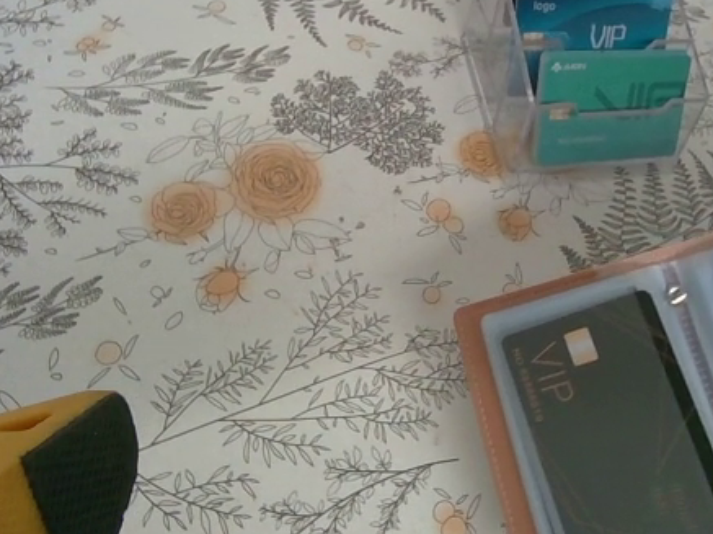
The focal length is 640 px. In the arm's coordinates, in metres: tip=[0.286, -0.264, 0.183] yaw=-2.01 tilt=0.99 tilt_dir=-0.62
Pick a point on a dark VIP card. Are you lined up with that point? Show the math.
Dark VIP card: at (627, 459)
Going straight down, the gripper lands at: (324, 499)
Offset right in the image ≈ 0.087 m
Offset up in the image ≈ 0.007 m
Image right, in the arm's axes = (cos(yaw), sin(yaw)) = (cos(-2.01), sin(-2.01)) = (-0.425, -0.905)
Image up, in the arm's axes = (-sin(yaw), cos(yaw)) = (0.905, -0.425)
Move = offset right × image right + offset up × image up = 0.087 × (-0.425, -0.905) + 0.007 × (0.905, -0.425) = (-0.031, -0.082) m
New position = tip + move = (0.286, -0.264) + (-0.031, -0.082) = (0.255, -0.346) m
Distance to move = √((-0.031)² + (-0.082)²) = 0.088 m
Lined up (within 0.02 m)? 0.088 ≥ 0.02, so no
